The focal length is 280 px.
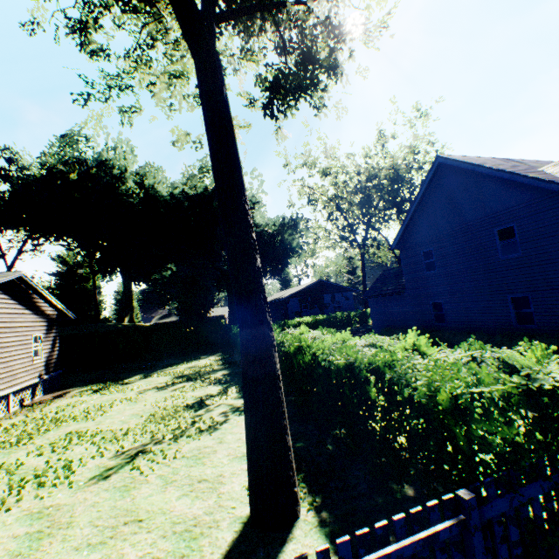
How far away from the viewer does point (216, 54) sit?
5.26 metres

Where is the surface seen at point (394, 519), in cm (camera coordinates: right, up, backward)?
(105, -219, -255)

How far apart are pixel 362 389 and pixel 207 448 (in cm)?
445

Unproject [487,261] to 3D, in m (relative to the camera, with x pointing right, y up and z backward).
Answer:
(11.28, 0.97, -15.13)

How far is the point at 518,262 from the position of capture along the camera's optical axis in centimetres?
1372

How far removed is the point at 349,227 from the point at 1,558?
130 feet

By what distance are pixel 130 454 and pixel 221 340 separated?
21495mm

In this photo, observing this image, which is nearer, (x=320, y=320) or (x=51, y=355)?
(x=51, y=355)

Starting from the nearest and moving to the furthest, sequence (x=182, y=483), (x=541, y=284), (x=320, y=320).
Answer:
(x=182, y=483) → (x=541, y=284) → (x=320, y=320)

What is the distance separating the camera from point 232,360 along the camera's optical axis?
20.4 m

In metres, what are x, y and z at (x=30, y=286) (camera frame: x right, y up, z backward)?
(-13.63, -0.36, -15.27)

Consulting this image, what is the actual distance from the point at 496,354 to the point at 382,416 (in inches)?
76.5

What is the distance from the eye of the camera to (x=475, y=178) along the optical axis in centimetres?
1538

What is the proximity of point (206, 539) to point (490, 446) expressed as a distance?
13.7 feet

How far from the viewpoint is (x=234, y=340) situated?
2278cm

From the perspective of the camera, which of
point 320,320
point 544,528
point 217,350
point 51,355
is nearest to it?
point 544,528

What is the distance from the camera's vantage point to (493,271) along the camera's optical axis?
48.8ft

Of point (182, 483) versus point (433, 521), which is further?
point (182, 483)

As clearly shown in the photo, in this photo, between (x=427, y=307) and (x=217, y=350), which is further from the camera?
(x=217, y=350)

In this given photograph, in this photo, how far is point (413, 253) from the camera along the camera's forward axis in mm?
20109

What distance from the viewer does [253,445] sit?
4.50 meters

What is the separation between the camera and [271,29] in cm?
940

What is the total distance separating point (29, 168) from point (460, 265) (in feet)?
178
